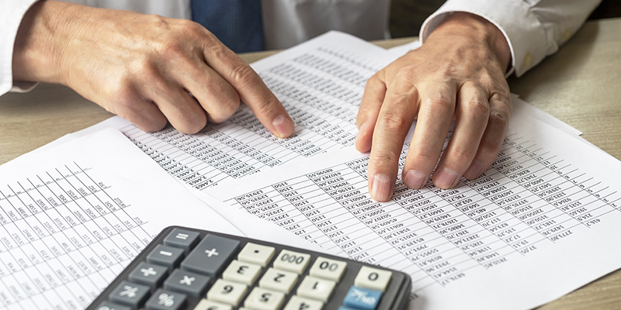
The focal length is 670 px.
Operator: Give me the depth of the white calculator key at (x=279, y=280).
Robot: 24.9 centimeters
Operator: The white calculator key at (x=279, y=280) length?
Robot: 1.4 centimeters
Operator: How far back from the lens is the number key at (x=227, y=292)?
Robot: 24.5 centimeters
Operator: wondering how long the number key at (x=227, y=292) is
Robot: 1.4 centimeters
